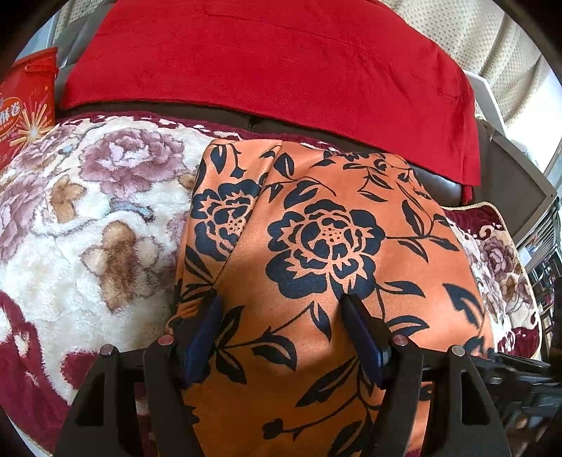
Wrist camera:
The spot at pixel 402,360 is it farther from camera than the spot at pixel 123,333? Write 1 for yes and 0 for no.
0
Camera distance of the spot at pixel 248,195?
14 cm
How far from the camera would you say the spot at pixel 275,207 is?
13 cm
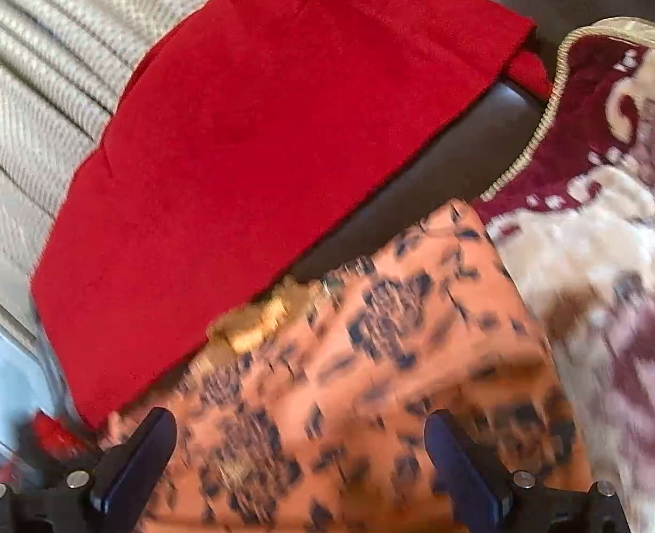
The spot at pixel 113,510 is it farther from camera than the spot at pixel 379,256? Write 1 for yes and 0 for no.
0
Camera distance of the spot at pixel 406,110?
38 cm
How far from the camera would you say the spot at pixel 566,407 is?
12 cm
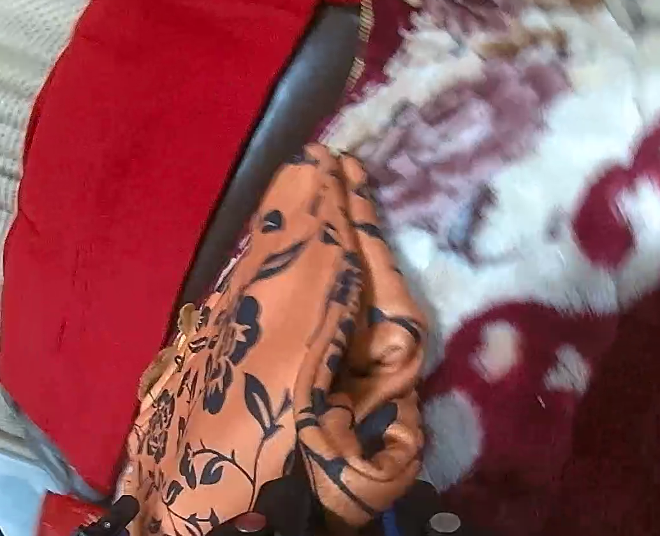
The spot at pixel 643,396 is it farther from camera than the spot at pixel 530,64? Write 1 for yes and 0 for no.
0
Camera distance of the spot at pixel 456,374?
14 cm
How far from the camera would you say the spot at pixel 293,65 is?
44 cm
